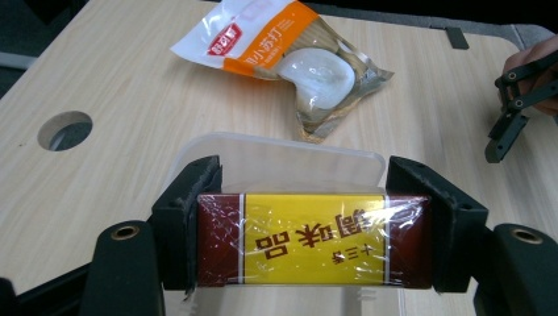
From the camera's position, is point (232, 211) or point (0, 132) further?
point (0, 132)

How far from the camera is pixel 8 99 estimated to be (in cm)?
30.3

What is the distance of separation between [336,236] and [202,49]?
30.0 cm

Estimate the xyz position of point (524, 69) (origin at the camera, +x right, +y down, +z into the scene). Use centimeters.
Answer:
(18.6, -6.7, 21.4)

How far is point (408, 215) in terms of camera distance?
0.07 meters

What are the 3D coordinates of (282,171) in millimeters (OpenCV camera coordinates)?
(2, 9, 191)

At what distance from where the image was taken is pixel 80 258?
221mm

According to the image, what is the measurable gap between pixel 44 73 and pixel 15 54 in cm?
139.2

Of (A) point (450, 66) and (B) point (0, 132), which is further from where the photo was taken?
(A) point (450, 66)

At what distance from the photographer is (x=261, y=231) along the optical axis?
2.82 inches

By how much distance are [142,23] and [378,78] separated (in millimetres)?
313

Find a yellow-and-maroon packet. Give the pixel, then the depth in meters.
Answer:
(315,238), 0.072 meters

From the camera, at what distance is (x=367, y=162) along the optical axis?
0.18 m

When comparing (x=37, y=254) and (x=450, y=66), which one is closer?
(x=37, y=254)

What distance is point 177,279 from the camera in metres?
0.07

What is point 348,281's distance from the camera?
2.86 inches

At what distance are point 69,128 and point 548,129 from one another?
1.689 feet

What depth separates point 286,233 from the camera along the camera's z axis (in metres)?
0.07
